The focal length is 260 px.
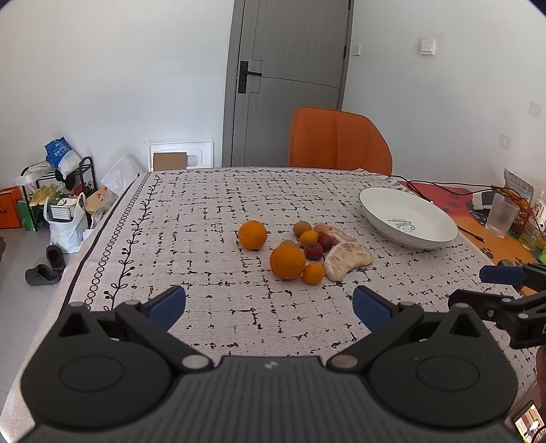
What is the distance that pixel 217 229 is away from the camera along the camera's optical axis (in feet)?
1.20

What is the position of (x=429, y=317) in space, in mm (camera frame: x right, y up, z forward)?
(61, -35, 79)

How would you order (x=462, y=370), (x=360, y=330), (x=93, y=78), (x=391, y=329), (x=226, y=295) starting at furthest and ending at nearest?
(x=93, y=78)
(x=226, y=295)
(x=360, y=330)
(x=391, y=329)
(x=462, y=370)

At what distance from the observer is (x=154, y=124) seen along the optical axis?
1.52 m

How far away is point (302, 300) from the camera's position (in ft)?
0.87

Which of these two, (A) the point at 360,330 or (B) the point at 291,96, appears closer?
(A) the point at 360,330

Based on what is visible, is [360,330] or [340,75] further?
[340,75]

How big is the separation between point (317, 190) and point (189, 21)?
157.0 cm

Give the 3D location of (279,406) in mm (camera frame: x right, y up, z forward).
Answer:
(2, -38, 44)

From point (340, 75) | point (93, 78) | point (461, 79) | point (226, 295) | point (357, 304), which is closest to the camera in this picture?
point (357, 304)

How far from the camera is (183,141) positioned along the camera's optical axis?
1.64 metres

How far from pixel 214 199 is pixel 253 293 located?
0.761ft

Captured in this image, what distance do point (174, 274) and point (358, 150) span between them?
0.91m

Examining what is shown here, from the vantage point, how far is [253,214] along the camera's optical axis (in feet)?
1.34

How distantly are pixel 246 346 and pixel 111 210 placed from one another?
343mm

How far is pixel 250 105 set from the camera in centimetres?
161.9

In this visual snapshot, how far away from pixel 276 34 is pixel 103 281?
1.80 meters

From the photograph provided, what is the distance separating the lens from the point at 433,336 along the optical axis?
6.2 cm

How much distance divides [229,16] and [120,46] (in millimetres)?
762

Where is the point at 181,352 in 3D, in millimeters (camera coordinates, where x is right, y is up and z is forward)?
(-25, -35, 62)

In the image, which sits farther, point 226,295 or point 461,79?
point 461,79

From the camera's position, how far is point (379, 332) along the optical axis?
7.1cm

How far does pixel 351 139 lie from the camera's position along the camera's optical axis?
37.30 inches
